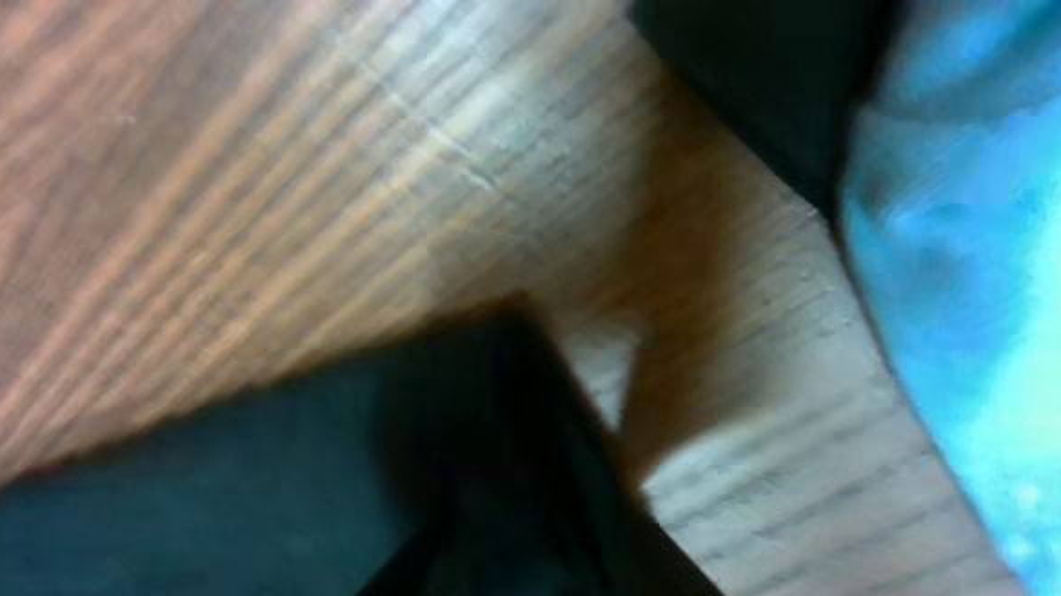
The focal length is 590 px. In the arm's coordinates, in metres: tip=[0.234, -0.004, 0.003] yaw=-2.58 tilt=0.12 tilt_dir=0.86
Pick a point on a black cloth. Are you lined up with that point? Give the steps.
Black cloth: at (178, 527)
Going straight down, the gripper lands at: (544, 493)
Gap right in the image ≈ -0.077 m
Gap up in the image ≈ -0.020 m
Image right, in the arm's axes = (cos(yaw), sin(yaw)) = (cos(-2.58), sin(-2.58)) = (-0.846, -0.533)
Image up, in the arm's axes = (-sin(yaw), cos(yaw)) = (0.533, -0.846)
Move = gap right * image right + gap up * image up = -0.077 * (-0.846, -0.533) + (-0.020) * (0.533, -0.846) = (0.054, 0.058) m
Goal = tip + move = (0.234, -0.004) + (0.054, 0.058) = (0.288, 0.054) m
Distance to move = sqrt(0.054^2 + 0.058^2) = 0.079 m
Lined up (within 0.02 m)? 0.079 >= 0.02, so no
